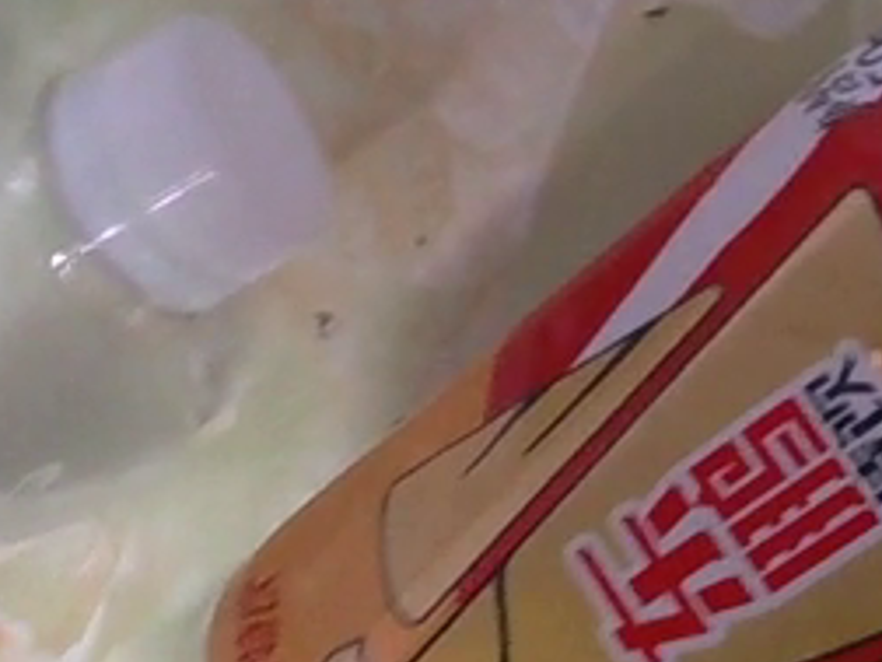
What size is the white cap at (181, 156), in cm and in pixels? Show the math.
Real size ~ 2.8 cm
Edges: (125, 49), (247, 281)
Size in pixels = sqrt((247 - 125)**2 + (281 - 49)**2) = 262 px
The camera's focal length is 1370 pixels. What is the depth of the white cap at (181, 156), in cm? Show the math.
Depth = focal length * real size / size in pixels = 1370 * 2.8 / 262 = 14.6 cm
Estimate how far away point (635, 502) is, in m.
0.11
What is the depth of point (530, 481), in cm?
11.5
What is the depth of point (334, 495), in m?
0.14
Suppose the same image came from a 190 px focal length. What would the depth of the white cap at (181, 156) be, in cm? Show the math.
Depth = focal length * real size / size in pixels = 190 * 2.8 / 262 = 2.0 cm
